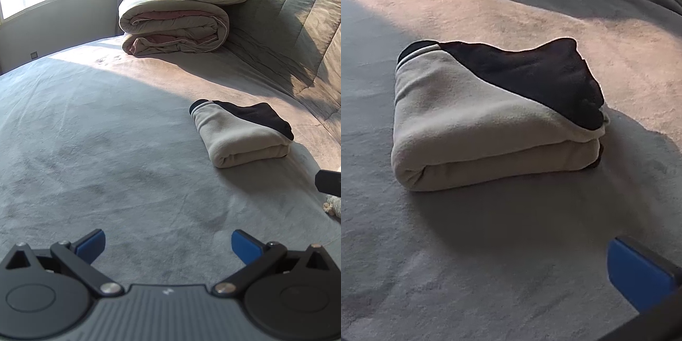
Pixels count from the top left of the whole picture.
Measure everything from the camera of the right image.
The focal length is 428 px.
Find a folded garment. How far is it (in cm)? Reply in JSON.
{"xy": [496, 121], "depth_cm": 35.6}
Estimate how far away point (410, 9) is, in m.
0.606
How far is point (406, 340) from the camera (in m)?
0.289
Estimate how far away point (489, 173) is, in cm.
37.7
